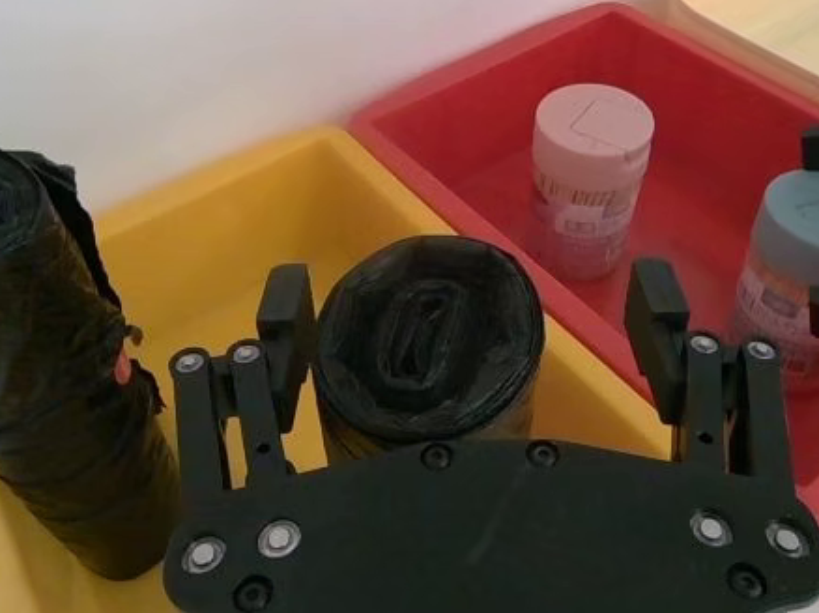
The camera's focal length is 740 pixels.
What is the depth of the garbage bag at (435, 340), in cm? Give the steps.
Real size ≈ 4.5 cm
Endpoints: (314, 359), (545, 324)
Size in pixels = sqrt((545 - 314)^2 + (359 - 324)^2) = 234 px
Depth = focal length * real size / size in pixels = 740 * 4.5 / 234 = 14.2 cm
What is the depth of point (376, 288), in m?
0.142
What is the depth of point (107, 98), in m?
0.278
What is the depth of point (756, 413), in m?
0.134
